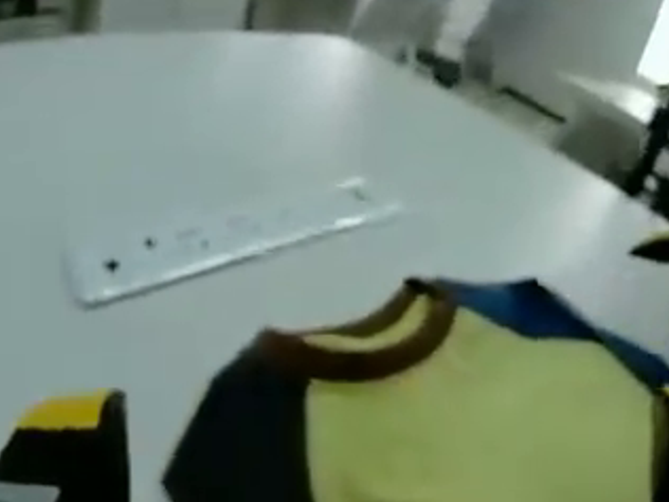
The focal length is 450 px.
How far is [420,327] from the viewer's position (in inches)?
10.89

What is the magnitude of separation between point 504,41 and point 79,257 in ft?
15.17

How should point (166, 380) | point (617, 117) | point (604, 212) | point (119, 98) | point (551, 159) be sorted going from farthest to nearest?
point (617, 117) > point (551, 159) > point (604, 212) > point (119, 98) > point (166, 380)

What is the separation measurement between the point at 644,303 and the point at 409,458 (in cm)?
33.7

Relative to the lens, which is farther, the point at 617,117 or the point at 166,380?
the point at 617,117

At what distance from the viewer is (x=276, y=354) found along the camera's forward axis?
236mm

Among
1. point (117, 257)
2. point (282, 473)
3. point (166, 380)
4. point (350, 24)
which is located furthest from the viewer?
point (350, 24)

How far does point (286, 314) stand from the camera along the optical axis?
28.6 cm

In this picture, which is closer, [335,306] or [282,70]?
[335,306]

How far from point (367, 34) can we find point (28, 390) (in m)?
2.64

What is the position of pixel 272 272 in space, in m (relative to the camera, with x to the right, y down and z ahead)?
(-0.044, 0.015, 0.316)

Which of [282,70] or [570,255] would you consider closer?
[570,255]

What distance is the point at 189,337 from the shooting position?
250 millimetres

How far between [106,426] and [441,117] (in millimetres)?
681

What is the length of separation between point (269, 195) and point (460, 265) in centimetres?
17.5

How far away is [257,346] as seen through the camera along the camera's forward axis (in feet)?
0.79

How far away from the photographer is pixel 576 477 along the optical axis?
0.18m

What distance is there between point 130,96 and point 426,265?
1.306 feet

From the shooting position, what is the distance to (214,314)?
271 millimetres

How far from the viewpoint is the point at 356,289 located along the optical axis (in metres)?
0.32

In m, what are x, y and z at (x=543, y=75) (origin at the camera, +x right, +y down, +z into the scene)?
(2.015, -1.698, 3.796)

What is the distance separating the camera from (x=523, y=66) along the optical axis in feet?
12.77

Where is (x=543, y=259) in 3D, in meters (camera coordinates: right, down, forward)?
(0.202, 0.011, 0.405)
